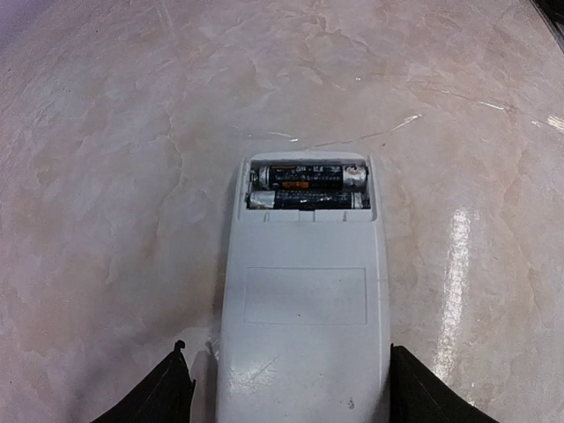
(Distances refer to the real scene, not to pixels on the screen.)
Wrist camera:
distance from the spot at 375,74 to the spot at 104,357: 19.6 cm
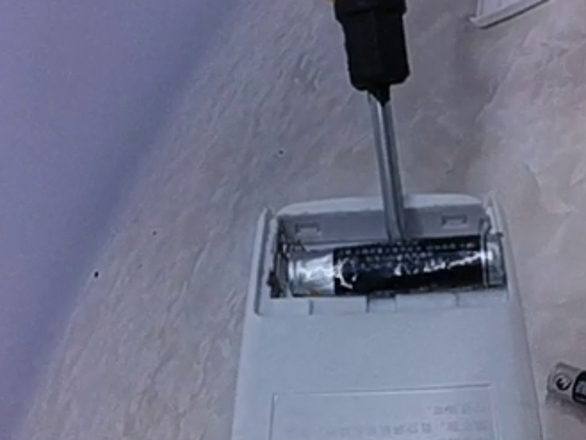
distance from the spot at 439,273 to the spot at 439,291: 0.4 cm
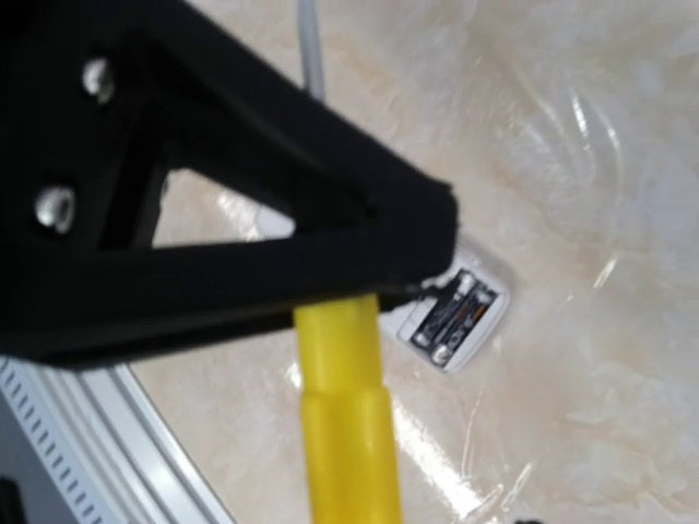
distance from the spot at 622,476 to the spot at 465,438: 8.1 cm
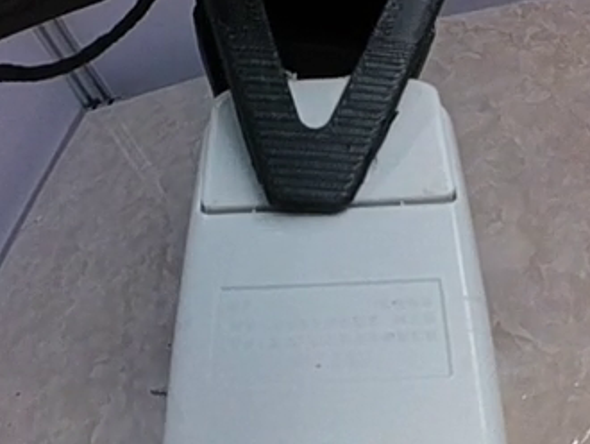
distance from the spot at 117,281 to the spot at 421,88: 44.8 cm
